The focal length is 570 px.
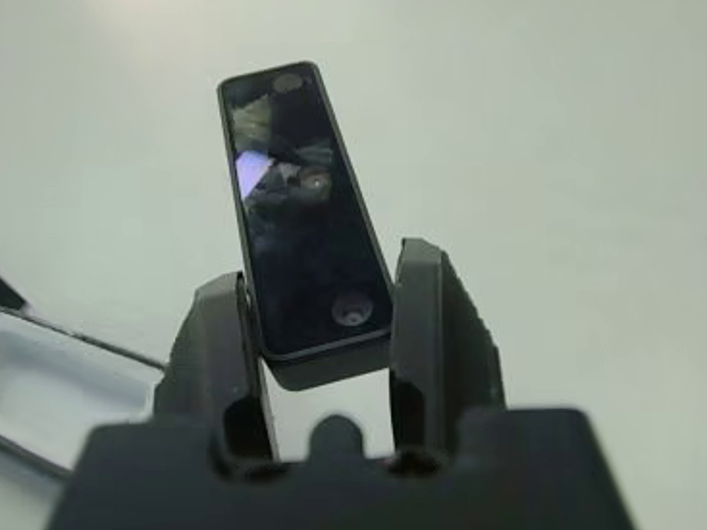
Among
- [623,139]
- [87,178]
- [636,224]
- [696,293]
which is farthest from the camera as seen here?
[87,178]

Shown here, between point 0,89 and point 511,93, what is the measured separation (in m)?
0.392

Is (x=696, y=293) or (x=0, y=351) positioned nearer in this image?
(x=696, y=293)

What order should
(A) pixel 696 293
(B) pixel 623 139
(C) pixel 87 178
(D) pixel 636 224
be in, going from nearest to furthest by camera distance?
(A) pixel 696 293
(D) pixel 636 224
(B) pixel 623 139
(C) pixel 87 178

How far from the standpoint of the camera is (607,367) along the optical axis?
190 mm

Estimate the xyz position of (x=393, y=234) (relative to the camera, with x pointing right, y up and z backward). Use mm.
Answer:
(18, 13, -253)

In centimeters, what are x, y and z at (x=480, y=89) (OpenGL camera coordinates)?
(6.9, 9.4, -31.3)

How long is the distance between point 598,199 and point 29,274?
27.1 centimetres

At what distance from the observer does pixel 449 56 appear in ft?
1.123

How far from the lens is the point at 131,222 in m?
0.299

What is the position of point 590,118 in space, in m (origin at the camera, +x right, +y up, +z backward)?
(0.114, 0.070, -0.279)

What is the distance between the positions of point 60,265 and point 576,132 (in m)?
0.261

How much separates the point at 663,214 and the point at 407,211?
10.4 cm

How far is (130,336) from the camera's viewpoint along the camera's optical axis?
0.799ft

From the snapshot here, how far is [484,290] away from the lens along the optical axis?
22.3 centimetres

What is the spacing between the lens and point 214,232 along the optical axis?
28.0 centimetres

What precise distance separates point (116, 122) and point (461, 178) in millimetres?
237

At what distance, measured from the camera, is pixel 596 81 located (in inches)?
11.72

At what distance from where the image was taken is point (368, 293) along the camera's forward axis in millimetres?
107

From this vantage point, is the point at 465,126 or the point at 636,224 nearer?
the point at 636,224

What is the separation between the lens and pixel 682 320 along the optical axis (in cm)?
19.6
